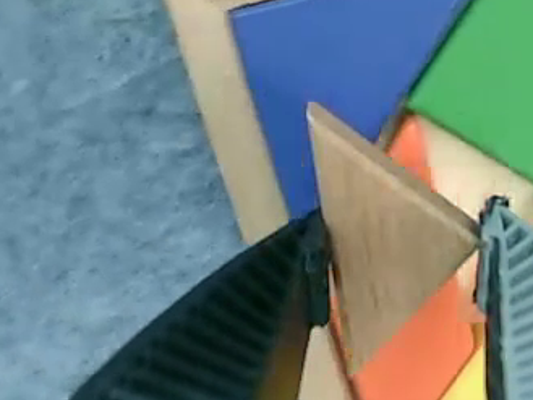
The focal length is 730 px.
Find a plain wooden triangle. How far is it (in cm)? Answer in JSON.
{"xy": [381, 243], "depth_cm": 12.1}
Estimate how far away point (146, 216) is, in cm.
15.0
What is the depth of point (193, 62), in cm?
13.2
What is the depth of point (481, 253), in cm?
11.5
